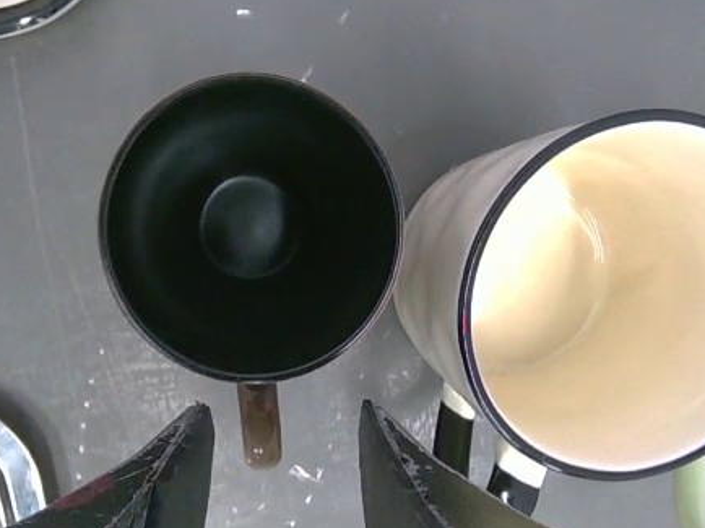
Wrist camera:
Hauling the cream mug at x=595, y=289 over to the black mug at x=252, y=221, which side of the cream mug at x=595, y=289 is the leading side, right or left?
Left.
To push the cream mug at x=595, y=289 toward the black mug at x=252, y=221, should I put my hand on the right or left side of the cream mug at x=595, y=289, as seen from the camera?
Right.
